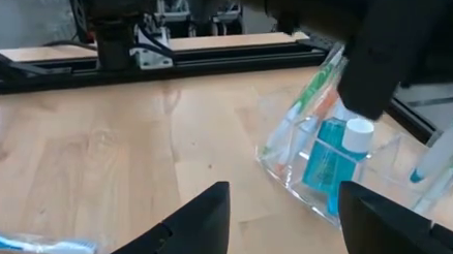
Turning the photo 90 degrees so its left edge becomes the bottom, would the white cap near x=357, y=139 be below or above the gripper?
Answer: above
With pixel columns counted from the left edge, is the white cap near x=357, y=139's column minus the centre column negative or positive?
Answer: positive
